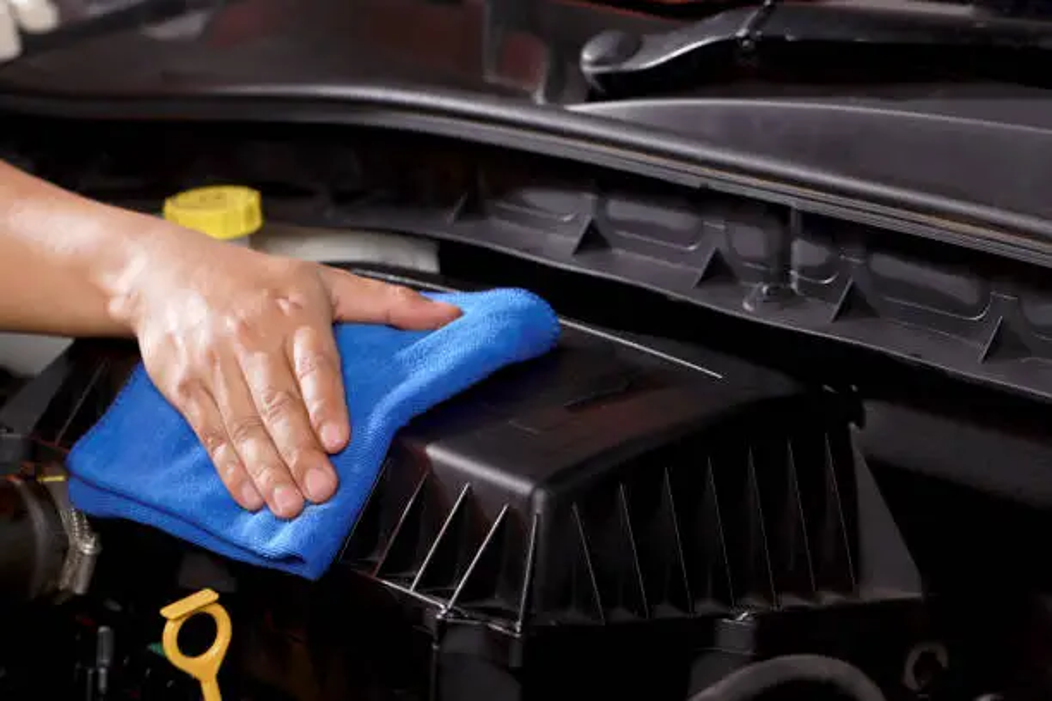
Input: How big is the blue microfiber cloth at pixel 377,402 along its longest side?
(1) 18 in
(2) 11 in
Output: (2)
